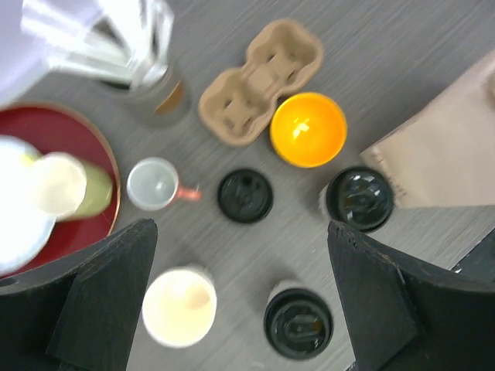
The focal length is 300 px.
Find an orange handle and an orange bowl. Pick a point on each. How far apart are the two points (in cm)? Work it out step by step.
Orange handle: pixel (191, 195), depth ≈ 43.5 cm
Orange bowl: pixel (308, 127), depth ≈ 48.6 cm
Difference across the image ≈ 20.7 cm
Depth difference = 48.6 − 43.5 = 5.1 cm
Total distance = √(difference across the image² + depth difference²) = √(20.7² + 5.1²) = 21.3 cm
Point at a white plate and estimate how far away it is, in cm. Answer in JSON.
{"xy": [26, 228], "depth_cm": 47.1}
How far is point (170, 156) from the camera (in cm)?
51.0
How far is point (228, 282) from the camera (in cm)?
49.2
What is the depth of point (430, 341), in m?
0.068
